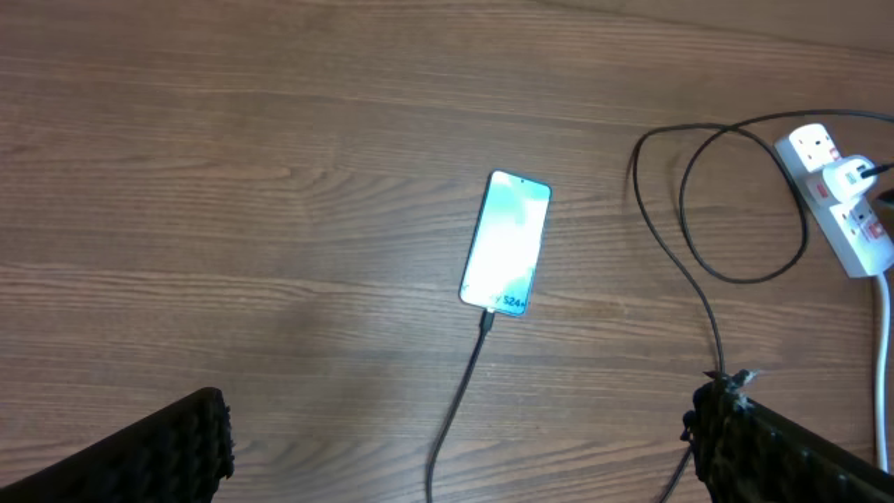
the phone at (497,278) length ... 16 cm
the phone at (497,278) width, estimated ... 7 cm
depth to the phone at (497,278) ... 51 cm
